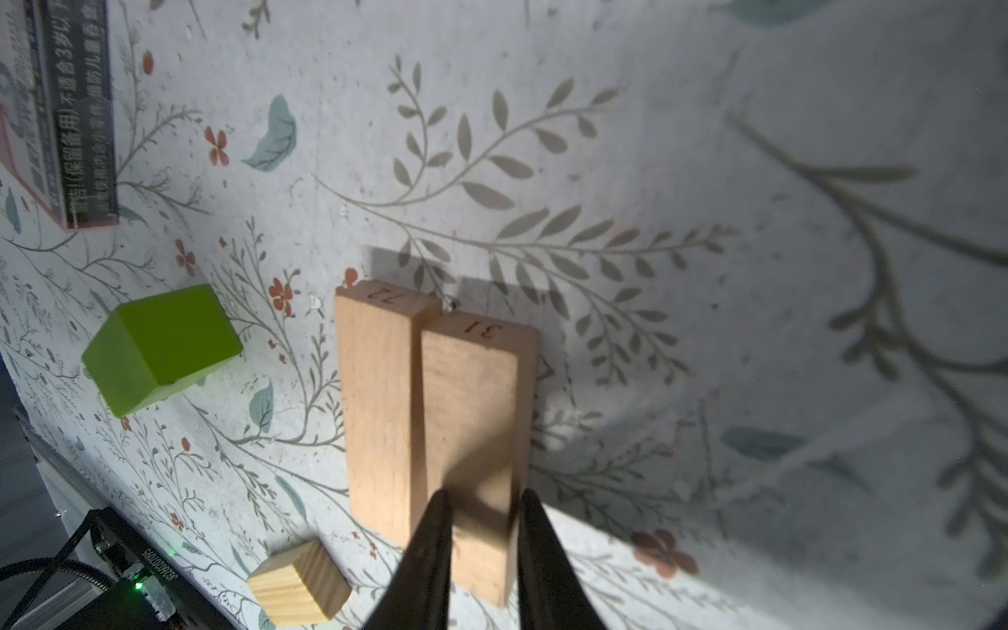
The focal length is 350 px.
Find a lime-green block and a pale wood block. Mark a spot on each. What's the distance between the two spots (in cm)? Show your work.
Lime-green block: pixel (166, 337), depth ~ 12.7 cm
Pale wood block: pixel (481, 353), depth ~ 7.6 cm
Difference across the image ~ 11.3 cm
Depth difference = 12.7 - 7.6 = 5.1 cm
Total distance = sqrt(difference across the image**2 + depth difference**2) = sqrt(11.3**2 + 5.1**2) = 12.4 cm
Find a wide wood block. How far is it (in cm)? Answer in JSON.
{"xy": [299, 587], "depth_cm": 15.6}
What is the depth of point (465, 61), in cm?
7.5
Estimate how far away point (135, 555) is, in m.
0.306
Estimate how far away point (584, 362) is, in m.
0.082
